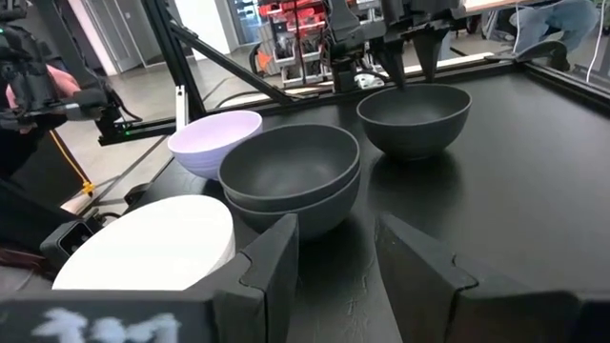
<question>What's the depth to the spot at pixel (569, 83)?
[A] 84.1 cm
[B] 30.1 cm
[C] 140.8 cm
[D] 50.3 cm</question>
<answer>[D] 50.3 cm</answer>
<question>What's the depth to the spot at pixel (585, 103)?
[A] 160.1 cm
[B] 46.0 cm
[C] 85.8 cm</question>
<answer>[B] 46.0 cm</answer>
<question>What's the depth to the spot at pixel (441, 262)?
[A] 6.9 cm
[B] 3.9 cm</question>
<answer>[A] 6.9 cm</answer>
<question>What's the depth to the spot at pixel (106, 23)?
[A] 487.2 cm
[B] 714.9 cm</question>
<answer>[A] 487.2 cm</answer>
